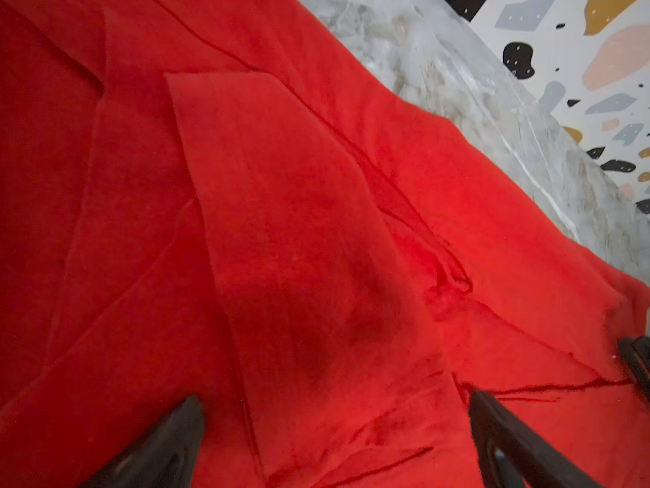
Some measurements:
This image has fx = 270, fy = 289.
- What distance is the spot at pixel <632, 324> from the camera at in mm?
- about 314mm
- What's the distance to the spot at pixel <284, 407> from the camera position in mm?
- about 106mm
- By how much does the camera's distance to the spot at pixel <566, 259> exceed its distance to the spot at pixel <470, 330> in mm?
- about 53mm
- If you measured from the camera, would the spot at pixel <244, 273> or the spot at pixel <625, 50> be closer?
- the spot at pixel <244, 273>
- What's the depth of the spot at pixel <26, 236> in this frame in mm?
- about 87mm
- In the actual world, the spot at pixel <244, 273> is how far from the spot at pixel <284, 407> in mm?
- about 51mm
